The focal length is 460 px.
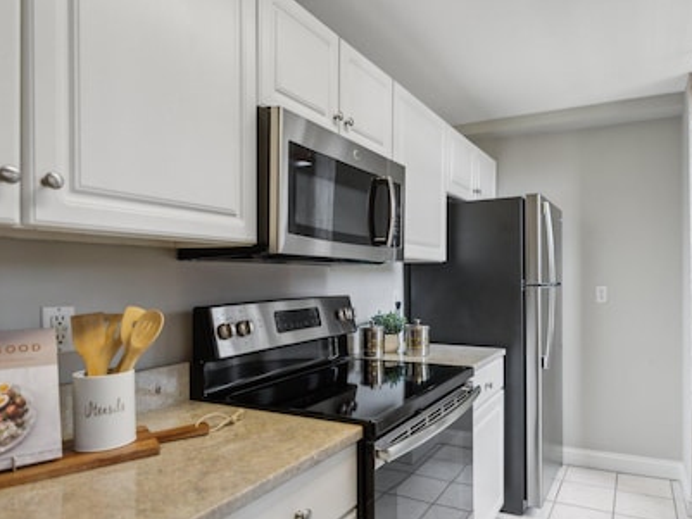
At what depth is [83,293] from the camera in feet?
4.40

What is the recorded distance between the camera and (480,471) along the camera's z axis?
6.62 feet

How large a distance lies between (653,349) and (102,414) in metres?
3.11

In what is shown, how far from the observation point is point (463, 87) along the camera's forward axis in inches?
108

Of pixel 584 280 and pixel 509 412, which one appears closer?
pixel 509 412

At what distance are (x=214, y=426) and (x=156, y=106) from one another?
2.59 feet

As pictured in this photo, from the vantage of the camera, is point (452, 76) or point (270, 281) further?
point (452, 76)

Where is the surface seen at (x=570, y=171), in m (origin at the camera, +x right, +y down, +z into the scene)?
(1.63, -0.64, 3.14)

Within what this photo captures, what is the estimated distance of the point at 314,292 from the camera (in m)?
2.13

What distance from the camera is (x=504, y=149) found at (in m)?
3.43

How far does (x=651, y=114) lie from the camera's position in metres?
2.74

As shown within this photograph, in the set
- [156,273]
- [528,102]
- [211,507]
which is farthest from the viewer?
[528,102]

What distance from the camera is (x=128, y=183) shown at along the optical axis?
1.10 meters

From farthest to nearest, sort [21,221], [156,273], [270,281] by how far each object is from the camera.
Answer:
[270,281]
[156,273]
[21,221]

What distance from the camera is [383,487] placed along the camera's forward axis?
1206mm

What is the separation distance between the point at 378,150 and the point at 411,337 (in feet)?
3.05

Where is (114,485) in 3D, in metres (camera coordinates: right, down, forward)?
(-0.42, 0.43, 0.93)

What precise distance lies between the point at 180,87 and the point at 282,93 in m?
0.36

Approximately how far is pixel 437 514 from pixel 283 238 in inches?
41.2

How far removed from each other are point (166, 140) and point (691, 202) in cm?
257

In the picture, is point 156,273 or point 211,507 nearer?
point 211,507

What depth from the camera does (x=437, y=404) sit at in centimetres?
152

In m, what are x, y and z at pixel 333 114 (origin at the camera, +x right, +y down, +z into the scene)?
(-0.03, -0.51, 1.69)
